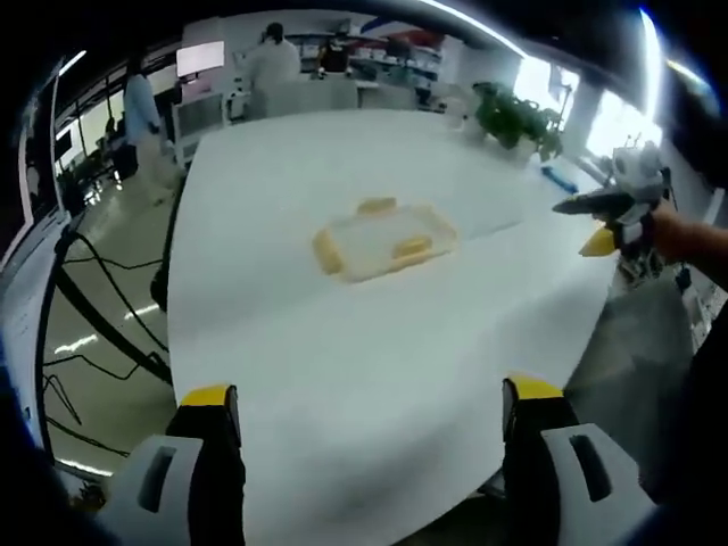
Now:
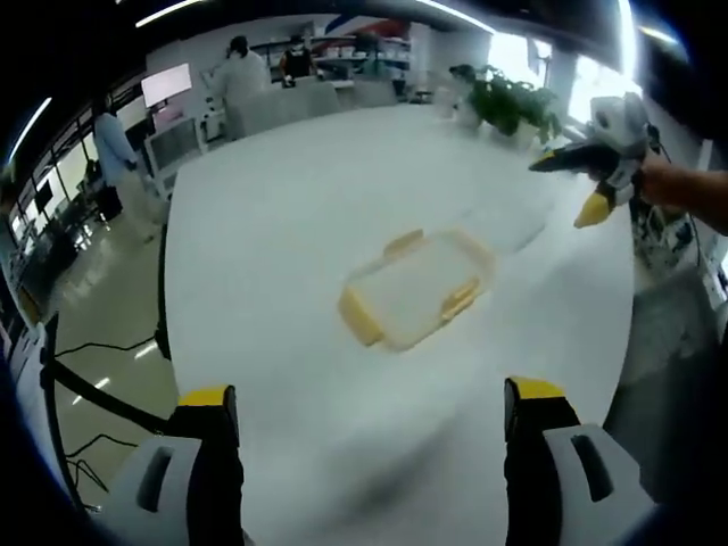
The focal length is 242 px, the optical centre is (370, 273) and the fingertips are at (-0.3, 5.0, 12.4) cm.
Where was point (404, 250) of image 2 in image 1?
[376, 214]
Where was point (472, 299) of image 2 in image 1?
[426, 257]
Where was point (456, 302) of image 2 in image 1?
[407, 251]
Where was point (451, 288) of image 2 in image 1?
[403, 239]
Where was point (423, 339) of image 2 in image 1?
[374, 277]
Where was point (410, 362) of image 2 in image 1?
[359, 291]
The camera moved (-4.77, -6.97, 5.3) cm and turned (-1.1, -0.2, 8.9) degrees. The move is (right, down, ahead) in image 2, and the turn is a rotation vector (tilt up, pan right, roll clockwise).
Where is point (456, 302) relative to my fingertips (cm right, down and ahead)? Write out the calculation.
Same point in image 1: (407, 251)
Lens distortion: small
With the camera's turn undone = (407, 251) rotated by (1.1, 0.2, -8.9) degrees = (404, 241)
Shift in y = 241 - 302 = -61 px
Pixels from centre = 241 - 273 = -32 px
Depth = (focal length * move down - pixels from centre * move ahead) / shift = (242 * (-6.97) - (-32) * 5.3) / (-61) = (-1686.74 - (-169.6)) / (-61) = -1517.14 / (-61) = 24.9 cm
Right of the camera ~ 9.3 cm
Down from the camera ~ 3.1 cm
Offset = (right, down, depth) - fingertips = (9.3, 3.1, 24.9) - (-0.3, 5.0, 12.4) = (9.6, -1.9, 12.5) cm
Is that point where the fingertips would close? no
